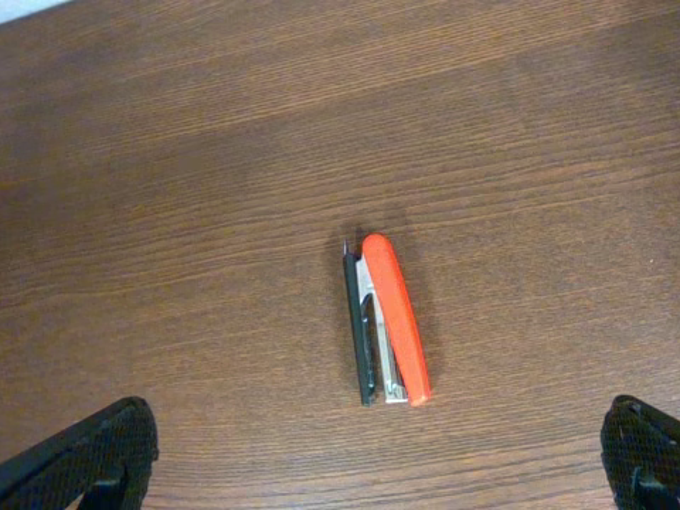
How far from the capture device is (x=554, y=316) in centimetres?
26.3

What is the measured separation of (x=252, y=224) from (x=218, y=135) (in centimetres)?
7.5

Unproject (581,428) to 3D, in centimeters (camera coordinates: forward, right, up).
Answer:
(25.1, 13.9, -10.0)

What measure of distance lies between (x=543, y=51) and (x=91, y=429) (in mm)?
314

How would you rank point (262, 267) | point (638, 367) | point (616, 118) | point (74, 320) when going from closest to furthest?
point (638, 367) < point (616, 118) < point (262, 267) < point (74, 320)

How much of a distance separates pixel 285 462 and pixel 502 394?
0.477 feet

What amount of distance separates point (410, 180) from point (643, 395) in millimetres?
189

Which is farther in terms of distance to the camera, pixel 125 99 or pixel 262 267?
pixel 125 99

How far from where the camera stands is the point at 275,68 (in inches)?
13.55

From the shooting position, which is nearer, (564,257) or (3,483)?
(3,483)

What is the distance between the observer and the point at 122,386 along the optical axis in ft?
1.132

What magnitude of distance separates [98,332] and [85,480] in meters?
0.312

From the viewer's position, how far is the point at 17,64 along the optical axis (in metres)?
0.421

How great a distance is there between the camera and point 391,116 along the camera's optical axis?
312 mm

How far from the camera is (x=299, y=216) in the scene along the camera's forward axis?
0.322 m

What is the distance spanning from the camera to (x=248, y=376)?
317 millimetres

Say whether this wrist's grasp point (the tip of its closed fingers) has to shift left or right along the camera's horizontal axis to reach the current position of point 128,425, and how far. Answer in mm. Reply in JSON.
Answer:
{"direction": "left", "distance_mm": 48}

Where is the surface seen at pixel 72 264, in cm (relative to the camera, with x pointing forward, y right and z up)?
(37.3, -20.5, -0.7)

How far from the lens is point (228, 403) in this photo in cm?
31.9

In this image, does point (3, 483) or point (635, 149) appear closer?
point (3, 483)

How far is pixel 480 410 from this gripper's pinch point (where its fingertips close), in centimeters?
19.9

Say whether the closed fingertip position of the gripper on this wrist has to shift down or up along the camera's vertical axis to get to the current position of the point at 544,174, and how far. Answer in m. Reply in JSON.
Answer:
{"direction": "up", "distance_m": 0.084}

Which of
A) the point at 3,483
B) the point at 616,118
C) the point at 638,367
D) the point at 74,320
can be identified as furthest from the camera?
the point at 74,320

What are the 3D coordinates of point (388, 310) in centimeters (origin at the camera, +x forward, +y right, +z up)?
(27.3, 2.9, -3.3)

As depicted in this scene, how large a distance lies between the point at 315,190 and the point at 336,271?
0.192 ft

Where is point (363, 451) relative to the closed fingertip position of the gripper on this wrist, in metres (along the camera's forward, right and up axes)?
(0.192, 0.007, -0.089)

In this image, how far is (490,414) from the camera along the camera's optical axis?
267 mm
